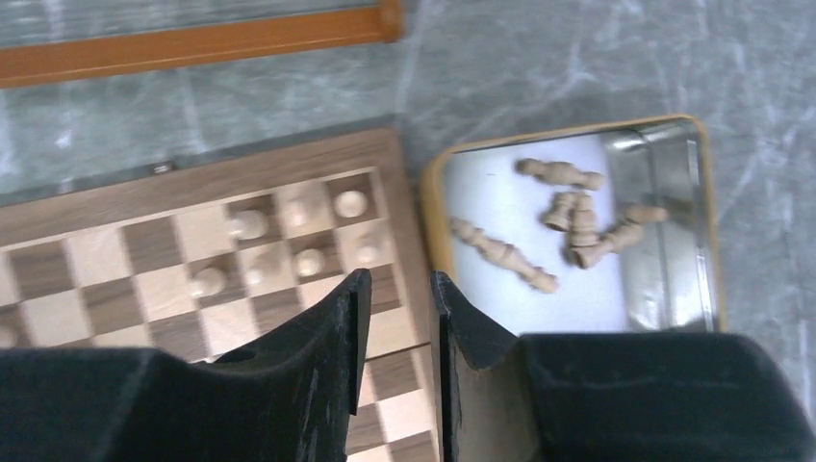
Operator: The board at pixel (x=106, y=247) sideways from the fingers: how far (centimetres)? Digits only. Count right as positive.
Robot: -17.8
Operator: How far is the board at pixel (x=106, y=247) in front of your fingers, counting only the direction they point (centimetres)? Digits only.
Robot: 6.7
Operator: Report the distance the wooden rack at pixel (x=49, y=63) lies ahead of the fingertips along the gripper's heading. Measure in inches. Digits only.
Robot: 5.6
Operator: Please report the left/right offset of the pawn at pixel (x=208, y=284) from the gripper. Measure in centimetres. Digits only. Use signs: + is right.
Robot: -12.1
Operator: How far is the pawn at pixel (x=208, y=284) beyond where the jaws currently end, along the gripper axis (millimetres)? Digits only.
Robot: 56
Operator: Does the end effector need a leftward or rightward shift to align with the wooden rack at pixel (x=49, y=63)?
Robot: left
